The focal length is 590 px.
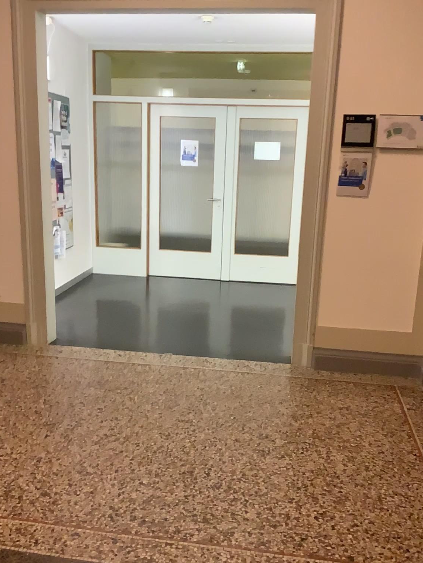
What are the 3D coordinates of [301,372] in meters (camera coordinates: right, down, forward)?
(0.65, 0.65, 4.25)

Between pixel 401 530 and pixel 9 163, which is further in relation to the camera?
pixel 9 163

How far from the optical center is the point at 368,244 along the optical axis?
13.6 feet

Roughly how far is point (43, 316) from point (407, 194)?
2869mm

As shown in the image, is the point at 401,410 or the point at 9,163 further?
the point at 9,163

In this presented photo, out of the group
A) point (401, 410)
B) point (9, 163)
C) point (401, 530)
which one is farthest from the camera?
point (9, 163)

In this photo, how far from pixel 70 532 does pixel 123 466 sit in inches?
22.0

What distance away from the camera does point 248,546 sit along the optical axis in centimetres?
231

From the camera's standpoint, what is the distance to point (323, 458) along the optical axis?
302cm

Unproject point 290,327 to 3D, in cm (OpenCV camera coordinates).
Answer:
(61, 35, 453)

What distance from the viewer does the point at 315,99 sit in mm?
3990

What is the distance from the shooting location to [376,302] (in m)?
4.22

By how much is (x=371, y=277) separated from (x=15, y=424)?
254 cm

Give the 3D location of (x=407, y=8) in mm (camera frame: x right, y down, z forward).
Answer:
(1251, -1746, 3815)

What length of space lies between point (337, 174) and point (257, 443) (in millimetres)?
1947

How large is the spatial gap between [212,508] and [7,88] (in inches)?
130

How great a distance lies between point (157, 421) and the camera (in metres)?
3.40

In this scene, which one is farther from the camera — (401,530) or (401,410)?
(401,410)

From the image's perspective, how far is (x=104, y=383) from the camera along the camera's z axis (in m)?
3.94

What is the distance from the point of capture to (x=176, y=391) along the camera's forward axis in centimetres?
385

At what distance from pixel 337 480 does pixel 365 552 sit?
534 millimetres

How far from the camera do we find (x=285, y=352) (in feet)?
15.2

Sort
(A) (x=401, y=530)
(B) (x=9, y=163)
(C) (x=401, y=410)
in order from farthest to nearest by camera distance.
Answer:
1. (B) (x=9, y=163)
2. (C) (x=401, y=410)
3. (A) (x=401, y=530)
